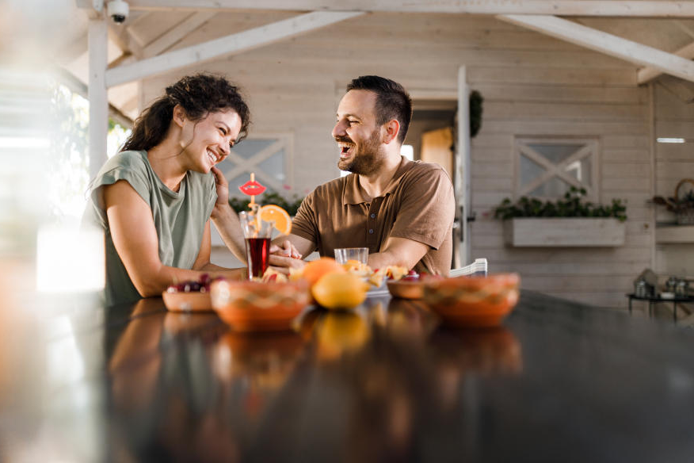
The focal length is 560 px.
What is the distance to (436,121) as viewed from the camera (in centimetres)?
806

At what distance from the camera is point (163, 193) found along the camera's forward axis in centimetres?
177

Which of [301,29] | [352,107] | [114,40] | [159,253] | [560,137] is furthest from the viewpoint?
[560,137]

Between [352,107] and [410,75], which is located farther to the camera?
[410,75]

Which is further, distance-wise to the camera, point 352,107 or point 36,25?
point 36,25

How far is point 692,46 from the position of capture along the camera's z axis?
4.99 m

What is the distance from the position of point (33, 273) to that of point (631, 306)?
558 cm

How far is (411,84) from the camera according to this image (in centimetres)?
547

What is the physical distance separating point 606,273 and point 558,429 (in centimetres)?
583

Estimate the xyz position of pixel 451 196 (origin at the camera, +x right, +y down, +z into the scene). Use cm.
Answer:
(37, -13, 201)

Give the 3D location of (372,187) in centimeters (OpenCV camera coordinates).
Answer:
(10, -17, 222)

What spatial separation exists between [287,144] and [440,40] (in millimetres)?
1842

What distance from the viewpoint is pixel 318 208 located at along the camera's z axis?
90.4 inches

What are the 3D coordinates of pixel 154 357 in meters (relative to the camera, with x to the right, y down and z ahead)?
(-0.20, 0.13, 0.57)

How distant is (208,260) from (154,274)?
599mm

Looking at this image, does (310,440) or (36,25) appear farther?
(36,25)

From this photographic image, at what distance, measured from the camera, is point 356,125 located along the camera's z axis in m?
2.20

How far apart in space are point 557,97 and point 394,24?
1788mm

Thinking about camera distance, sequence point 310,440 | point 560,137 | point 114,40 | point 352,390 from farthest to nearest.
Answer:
point 560,137
point 114,40
point 352,390
point 310,440

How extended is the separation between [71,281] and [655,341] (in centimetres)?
356

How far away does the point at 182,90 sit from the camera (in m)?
1.86

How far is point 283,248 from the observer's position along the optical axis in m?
1.82

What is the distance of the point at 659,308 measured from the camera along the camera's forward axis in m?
5.78
